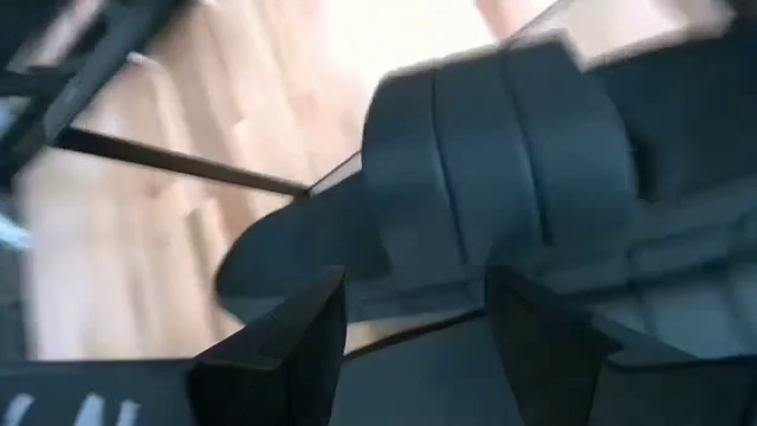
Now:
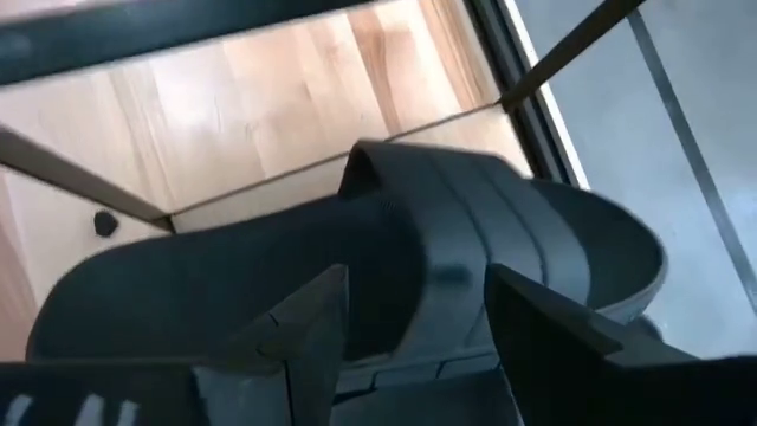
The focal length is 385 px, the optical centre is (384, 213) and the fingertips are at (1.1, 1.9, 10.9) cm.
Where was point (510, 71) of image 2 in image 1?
out of view
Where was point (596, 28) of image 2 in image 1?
out of view
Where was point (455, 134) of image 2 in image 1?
[566, 11]
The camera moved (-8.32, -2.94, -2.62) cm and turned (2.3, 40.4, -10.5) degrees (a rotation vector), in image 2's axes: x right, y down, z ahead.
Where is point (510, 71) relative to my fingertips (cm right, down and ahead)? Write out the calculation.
Match in image 1: out of view, so can't triangulate
Depth ≈ 28.6 cm
Right of the camera = (x - centre x) × depth / focal length = (510 - 384) × 28.6 / 385 = 9.4 cm
Down from the camera = (y - centre y) × depth / focal length = (71 - 213) × 28.6 / 385 = -10.5 cm
From the fingertips = (right, down, depth) - fingertips = (9.4, -10.5, 28.6) - (1.1, 1.9, 10.9) = (8.3, -12.4, 17.7) cm
Is that point where the fingertips would close? no
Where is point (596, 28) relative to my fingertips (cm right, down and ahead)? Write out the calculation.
Match in image 1: out of view, so can't triangulate
Depth ≈ 17.2 cm
Right of the camera ≈ 9.6 cm
Down from the camera ≈ -8.4 cm
From the fingertips = (right, down, depth) - fingertips = (9.6, -8.4, 17.2) - (1.1, 1.9, 10.9) = (8.5, -10.3, 6.3) cm
Is that point where the fingertips would close? no
